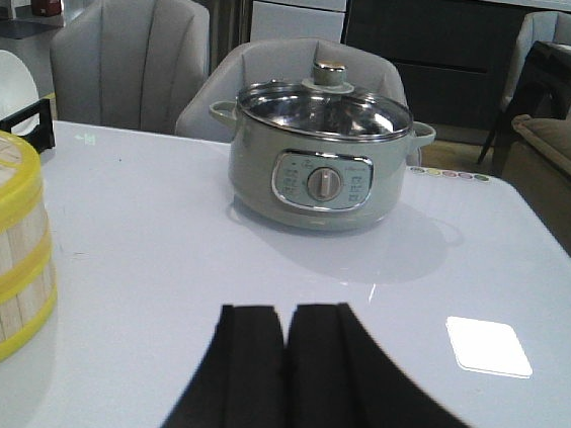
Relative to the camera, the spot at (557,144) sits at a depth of 143.9 centimetres.
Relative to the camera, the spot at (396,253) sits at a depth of 63.3 centimetres.
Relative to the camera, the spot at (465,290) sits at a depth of 57.8 centimetres.
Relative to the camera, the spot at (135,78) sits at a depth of 150.2 centimetres.
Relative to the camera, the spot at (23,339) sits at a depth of 42.8 centimetres.
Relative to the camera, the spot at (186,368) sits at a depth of 42.9 centimetres.
